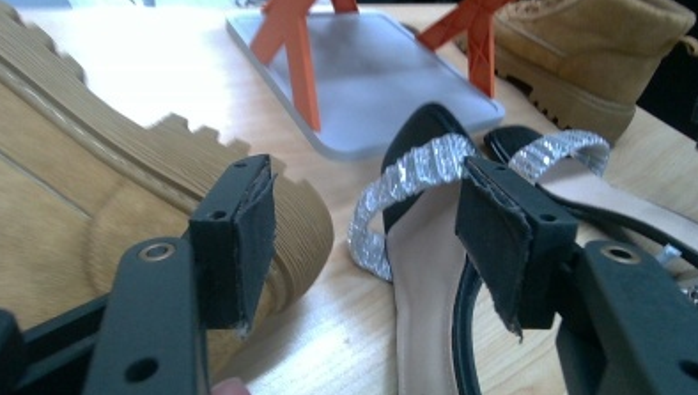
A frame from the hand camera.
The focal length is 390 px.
**Question:** Can you tell how far pixel [557, 216] is from the camera?
**Answer:** About 3.0 inches.

**Question:** Based on this photo, what's the distance between pixel [218, 201] and pixel [535, 245]?
**Answer:** About 2.6 inches.

**Question:** How far is pixel [535, 245] from me, looking through this camera?
**Answer:** About 3.0 inches.

**Question:** Which has the larger depth value, pixel [541, 82] or pixel [679, 264]?
**Answer:** Pixel [541, 82].

**Question:** i need the depth for pixel [349, 162]
**Answer:** About 12.8 inches.

